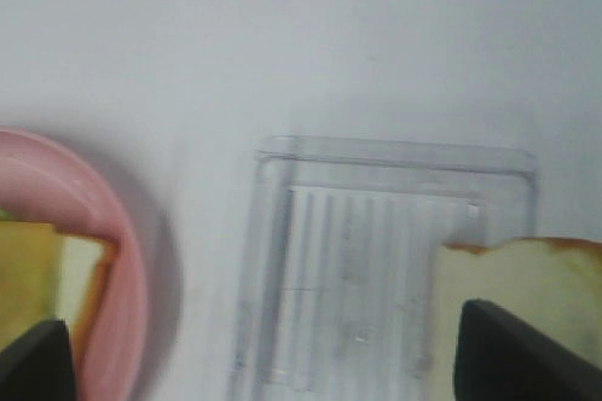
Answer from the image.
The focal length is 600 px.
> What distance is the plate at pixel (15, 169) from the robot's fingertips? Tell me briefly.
About 27.1 cm from the plate at pixel (15, 169).
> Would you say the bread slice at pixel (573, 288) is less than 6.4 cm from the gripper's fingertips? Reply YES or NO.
NO.
